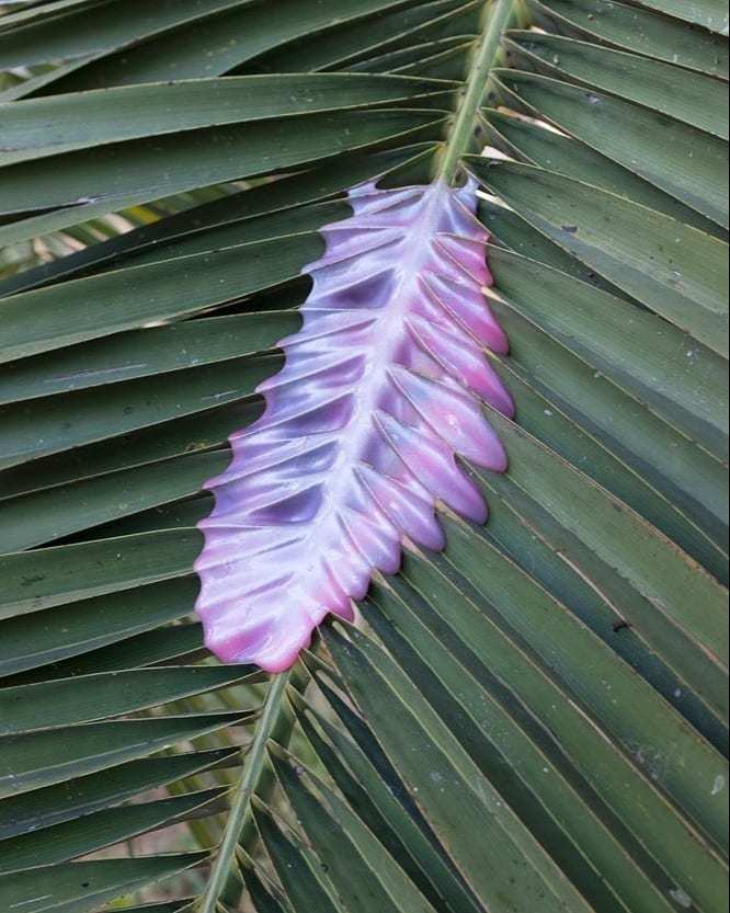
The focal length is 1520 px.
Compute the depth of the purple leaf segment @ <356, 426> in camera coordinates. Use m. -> about 0.668m
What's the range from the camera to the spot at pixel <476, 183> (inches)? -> about 26.8in
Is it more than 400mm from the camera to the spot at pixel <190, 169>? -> yes
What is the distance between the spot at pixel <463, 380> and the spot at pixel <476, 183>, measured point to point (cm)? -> about 9.5cm
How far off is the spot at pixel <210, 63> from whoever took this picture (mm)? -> about 696mm
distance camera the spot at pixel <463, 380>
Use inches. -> about 25.7in
